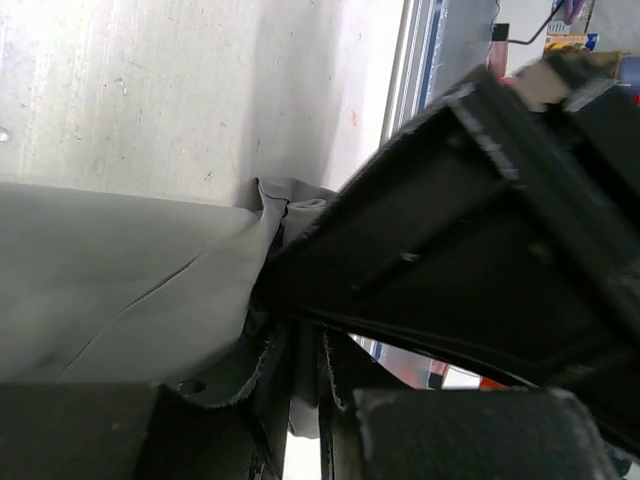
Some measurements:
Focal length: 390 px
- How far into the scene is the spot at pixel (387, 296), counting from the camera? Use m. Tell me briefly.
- The camera sees the spot at pixel (387, 296) at a depth of 0.096m.
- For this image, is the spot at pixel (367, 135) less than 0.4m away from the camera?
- yes
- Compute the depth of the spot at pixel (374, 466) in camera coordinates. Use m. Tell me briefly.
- The range from the camera to the spot at pixel (374, 466) is 0.032m.
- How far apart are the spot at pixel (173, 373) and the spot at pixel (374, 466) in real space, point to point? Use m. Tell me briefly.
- The distance of the spot at pixel (173, 373) from the spot at pixel (374, 466) is about 0.077m.
